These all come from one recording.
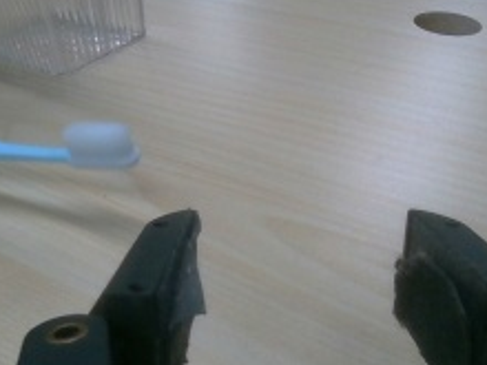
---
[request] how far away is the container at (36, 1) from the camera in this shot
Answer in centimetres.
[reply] 27.3 cm
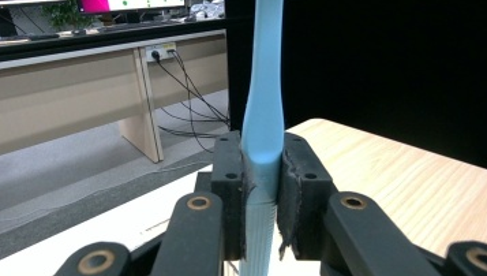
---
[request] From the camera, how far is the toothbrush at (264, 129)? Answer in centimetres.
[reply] 8.3 cm
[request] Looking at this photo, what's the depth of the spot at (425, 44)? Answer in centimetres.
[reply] 77.9 cm
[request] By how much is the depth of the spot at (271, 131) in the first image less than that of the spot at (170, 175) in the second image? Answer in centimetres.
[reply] 135.7 cm
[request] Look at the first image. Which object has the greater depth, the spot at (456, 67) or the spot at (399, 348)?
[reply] the spot at (456, 67)
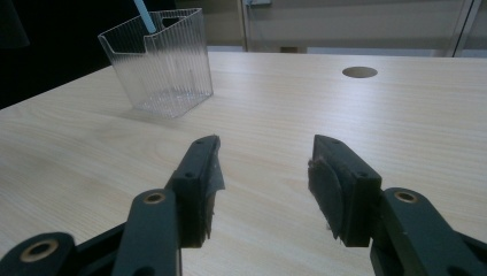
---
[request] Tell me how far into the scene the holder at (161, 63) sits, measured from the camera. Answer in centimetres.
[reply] 28.0 cm
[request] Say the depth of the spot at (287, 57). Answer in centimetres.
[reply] 46.4 cm
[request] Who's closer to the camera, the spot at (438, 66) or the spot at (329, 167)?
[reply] the spot at (329, 167)
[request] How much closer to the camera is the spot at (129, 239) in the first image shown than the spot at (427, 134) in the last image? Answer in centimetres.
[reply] 4.3 cm
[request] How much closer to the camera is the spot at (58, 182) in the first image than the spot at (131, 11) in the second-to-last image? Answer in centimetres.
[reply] 138.8 cm
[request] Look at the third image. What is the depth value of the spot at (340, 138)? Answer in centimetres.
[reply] 24.8 cm
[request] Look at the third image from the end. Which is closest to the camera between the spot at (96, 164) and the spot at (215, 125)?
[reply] the spot at (96, 164)
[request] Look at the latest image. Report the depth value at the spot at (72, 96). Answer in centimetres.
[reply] 43.2 cm
